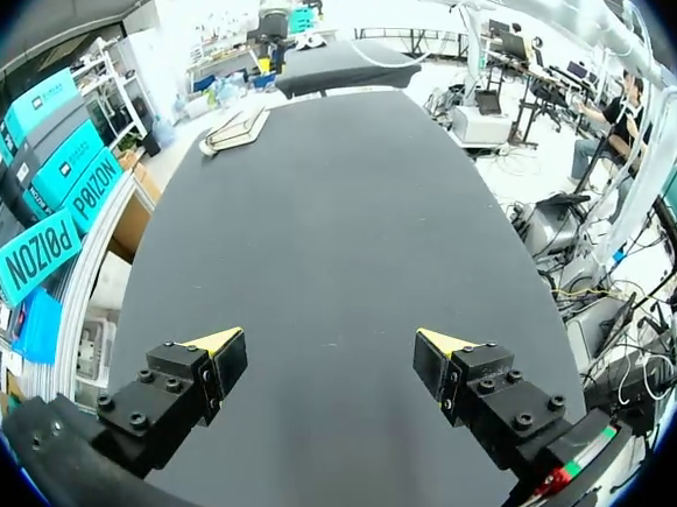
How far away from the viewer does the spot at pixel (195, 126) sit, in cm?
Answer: 287.7 centimetres
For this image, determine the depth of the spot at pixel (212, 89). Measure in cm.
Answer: 289.1 centimetres
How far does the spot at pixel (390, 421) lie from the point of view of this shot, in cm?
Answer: 21.1 centimetres
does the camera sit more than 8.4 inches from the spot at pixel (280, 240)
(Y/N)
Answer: Y
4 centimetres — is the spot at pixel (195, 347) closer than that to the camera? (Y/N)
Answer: N
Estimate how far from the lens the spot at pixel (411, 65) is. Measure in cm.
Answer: 89.9 centimetres
